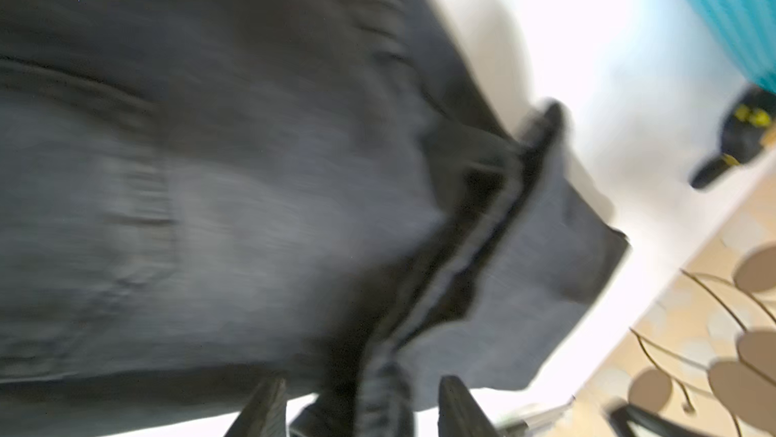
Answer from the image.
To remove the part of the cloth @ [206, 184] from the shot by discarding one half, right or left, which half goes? left
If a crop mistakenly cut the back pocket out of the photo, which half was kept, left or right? right
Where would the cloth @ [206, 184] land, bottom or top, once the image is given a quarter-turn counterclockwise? bottom
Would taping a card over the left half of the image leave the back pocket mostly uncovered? no
